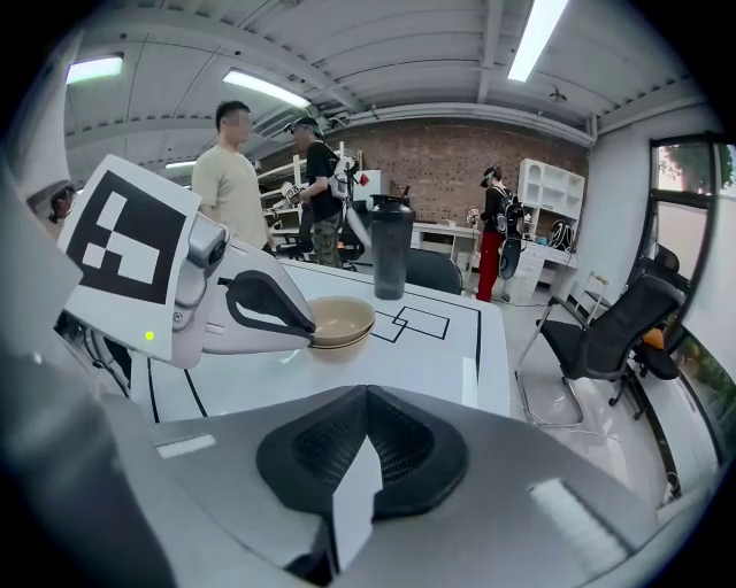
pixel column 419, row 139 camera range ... 83.6 inches
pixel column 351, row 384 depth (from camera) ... 8.1 inches
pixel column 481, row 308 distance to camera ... 13.4 inches
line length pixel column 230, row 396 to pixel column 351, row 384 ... 6.4 inches
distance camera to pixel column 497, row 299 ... 78.5 inches
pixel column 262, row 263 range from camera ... 5.5 inches
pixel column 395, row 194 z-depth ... 106.8 inches
